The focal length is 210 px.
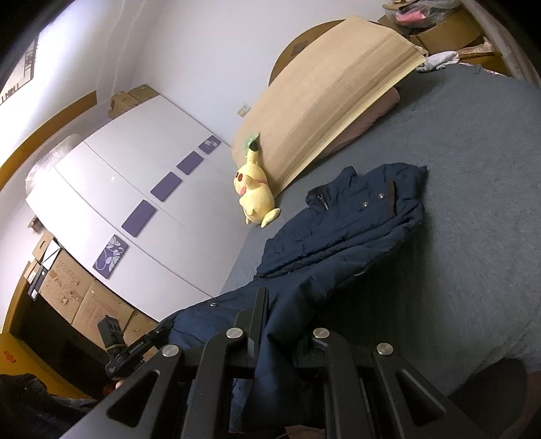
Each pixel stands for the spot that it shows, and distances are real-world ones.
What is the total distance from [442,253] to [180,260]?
5.389ft

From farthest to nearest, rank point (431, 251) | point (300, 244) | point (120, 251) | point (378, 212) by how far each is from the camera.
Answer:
point (120, 251) → point (300, 244) → point (378, 212) → point (431, 251)

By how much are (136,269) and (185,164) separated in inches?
42.71

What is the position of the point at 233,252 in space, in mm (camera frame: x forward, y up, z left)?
(1836, -151, 349)

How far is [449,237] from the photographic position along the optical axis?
223mm

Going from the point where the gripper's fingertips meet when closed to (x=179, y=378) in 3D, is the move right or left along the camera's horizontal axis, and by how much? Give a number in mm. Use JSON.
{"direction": "left", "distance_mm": 37}

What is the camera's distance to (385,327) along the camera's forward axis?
0.240 meters

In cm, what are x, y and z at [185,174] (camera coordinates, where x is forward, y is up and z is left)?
(178.2, 57.8, 81.5)

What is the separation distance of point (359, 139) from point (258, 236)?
591mm

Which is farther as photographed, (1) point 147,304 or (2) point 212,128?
(2) point 212,128

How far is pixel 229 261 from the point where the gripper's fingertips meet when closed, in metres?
1.708

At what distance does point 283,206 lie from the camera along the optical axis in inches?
35.66

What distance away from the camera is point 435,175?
0.299 m

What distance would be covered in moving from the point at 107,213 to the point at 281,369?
178.9 cm

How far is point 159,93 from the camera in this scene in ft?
5.852

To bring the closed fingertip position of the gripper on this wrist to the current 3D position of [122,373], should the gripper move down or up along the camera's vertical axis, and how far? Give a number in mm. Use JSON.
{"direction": "down", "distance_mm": 271}

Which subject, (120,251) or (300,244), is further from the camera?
(120,251)

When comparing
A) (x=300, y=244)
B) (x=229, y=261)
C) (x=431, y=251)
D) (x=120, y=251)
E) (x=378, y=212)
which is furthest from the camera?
(x=229, y=261)

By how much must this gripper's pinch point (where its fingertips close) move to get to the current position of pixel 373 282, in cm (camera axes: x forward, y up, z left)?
(18.0, -4.1, -16.6)

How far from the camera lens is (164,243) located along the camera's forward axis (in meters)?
1.496

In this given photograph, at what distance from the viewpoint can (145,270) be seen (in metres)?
1.349

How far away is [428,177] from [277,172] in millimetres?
774

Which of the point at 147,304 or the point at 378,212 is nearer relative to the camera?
the point at 378,212

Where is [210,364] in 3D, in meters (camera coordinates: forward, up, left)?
(0.061, -0.046, 0.022)

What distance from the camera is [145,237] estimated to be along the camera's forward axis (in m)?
1.414

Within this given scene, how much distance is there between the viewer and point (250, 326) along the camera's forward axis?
88mm

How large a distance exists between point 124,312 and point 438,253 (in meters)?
1.666
